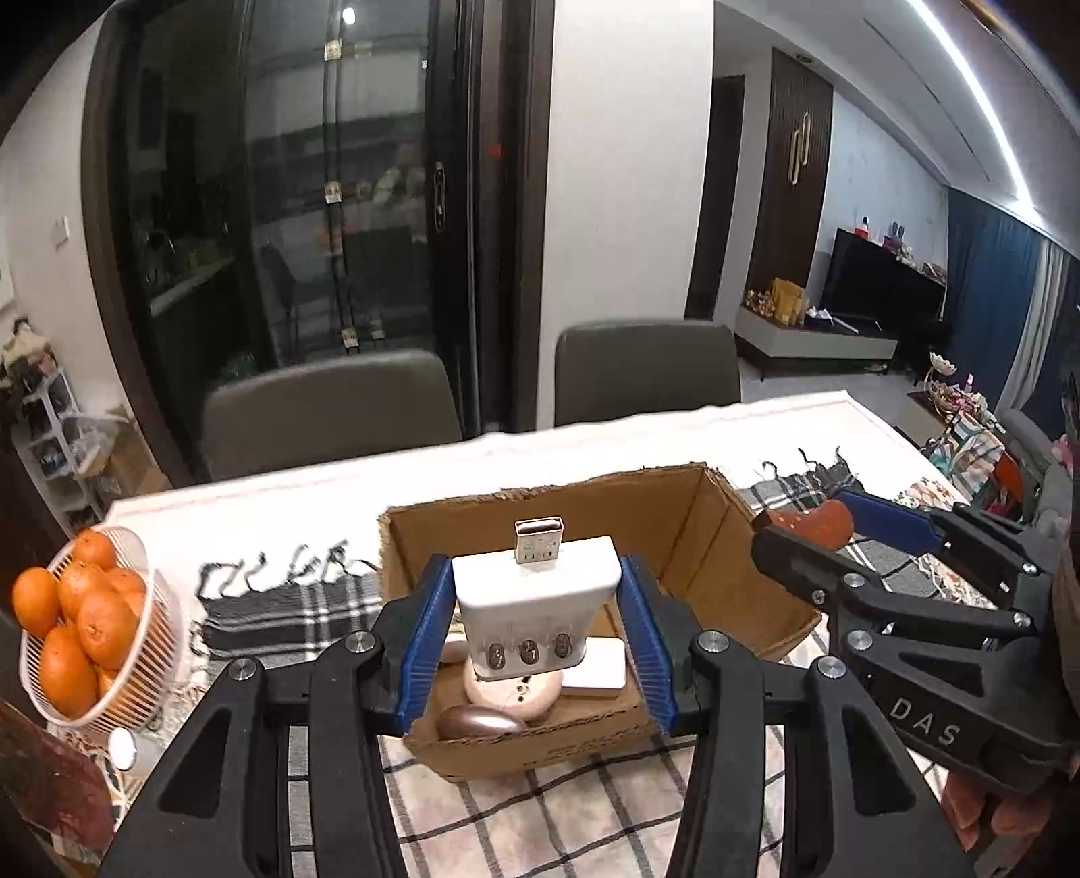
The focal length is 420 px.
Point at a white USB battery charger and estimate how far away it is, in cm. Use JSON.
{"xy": [530, 602], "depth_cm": 10.7}
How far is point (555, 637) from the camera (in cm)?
11.8
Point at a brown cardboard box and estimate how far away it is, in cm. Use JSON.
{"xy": [684, 519], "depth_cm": 32.5}
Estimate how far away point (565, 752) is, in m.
0.203
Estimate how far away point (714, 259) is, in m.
2.604
